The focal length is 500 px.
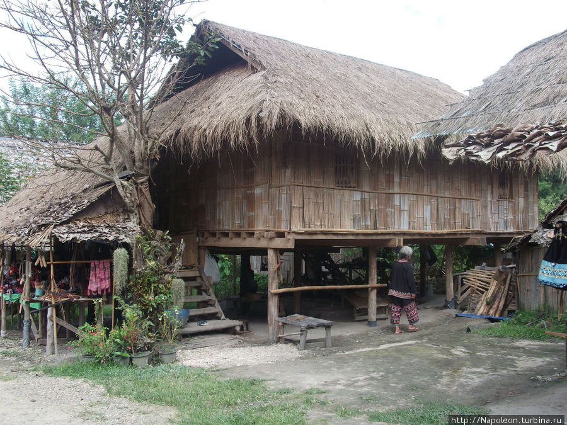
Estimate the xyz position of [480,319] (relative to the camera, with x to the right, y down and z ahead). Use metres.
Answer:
(3.87, 2.11, 9.84)

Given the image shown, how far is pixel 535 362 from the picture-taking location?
21.2ft

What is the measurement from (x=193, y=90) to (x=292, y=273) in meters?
9.53

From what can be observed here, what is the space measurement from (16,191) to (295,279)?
8848 mm

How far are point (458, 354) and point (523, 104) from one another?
377 centimetres

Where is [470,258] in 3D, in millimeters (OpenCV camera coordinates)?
(5725, 1409, 15336)

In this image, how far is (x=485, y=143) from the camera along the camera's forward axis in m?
5.32

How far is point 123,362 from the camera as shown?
6742 mm

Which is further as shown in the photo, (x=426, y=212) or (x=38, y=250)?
(x=426, y=212)

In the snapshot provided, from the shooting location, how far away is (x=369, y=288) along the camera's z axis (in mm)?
10156

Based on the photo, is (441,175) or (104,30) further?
(441,175)

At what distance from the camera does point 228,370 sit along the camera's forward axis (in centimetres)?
661

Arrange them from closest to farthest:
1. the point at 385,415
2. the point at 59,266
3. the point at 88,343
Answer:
the point at 385,415, the point at 88,343, the point at 59,266

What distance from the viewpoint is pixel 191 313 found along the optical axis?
29.2 ft

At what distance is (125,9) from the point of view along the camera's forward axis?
28.8ft

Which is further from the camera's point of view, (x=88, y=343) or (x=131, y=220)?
(x=131, y=220)

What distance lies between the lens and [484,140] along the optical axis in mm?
5316

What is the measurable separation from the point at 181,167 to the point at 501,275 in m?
7.22

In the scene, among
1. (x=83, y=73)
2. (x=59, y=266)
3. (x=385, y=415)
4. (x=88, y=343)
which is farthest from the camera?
(x=59, y=266)

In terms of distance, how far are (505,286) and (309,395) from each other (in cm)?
623

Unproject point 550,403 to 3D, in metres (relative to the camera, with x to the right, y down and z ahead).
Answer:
(2.39, 1.71, 4.47)

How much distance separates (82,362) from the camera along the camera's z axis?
6934 millimetres

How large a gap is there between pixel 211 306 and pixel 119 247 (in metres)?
2.14
